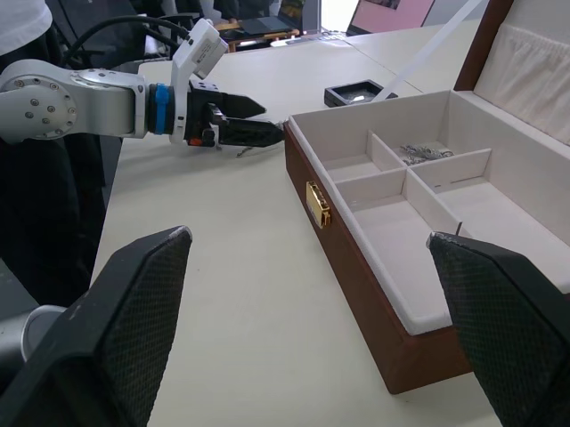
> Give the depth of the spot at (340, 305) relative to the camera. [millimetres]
About 216 millimetres from the camera.
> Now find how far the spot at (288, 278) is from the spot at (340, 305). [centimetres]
Best guess: 4.0 centimetres.
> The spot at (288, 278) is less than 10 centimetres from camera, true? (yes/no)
No
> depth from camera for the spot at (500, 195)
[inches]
I'd say 11.2 inches.
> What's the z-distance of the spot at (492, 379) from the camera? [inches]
2.9 inches.
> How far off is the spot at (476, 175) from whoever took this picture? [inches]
About 11.8 inches from the camera.
